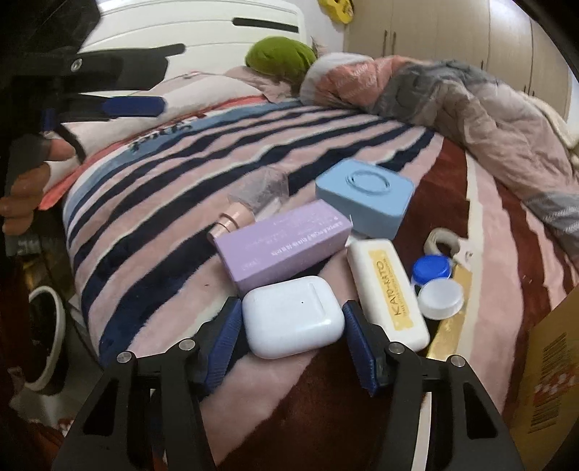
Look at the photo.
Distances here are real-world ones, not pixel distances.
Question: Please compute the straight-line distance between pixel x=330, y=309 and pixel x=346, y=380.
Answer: 4.4 cm.

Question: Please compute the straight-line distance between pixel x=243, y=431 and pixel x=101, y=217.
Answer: 27.6 cm.

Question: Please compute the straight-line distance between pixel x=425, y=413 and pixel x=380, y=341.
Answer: 7.0 cm.

